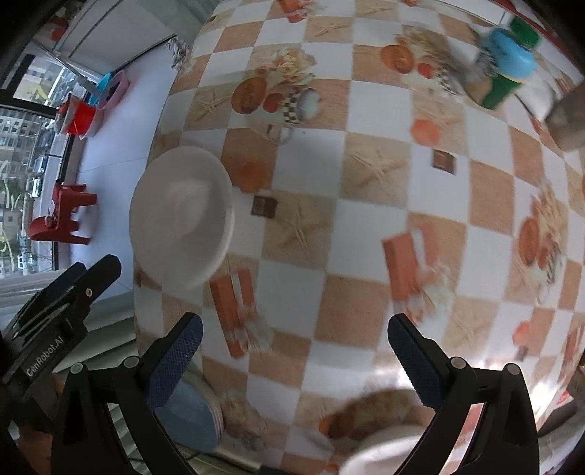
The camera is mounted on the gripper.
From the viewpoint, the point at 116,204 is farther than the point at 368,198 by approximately 0.86 metres.
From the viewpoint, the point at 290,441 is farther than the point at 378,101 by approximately 0.04 metres.
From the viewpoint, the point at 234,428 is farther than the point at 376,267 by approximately 0.06 metres.
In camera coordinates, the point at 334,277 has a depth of 0.24 metres.
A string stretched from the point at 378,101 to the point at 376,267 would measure 0.20 metres.
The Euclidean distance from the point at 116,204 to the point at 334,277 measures 1.49 metres.
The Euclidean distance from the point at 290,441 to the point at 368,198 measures 0.37 metres.
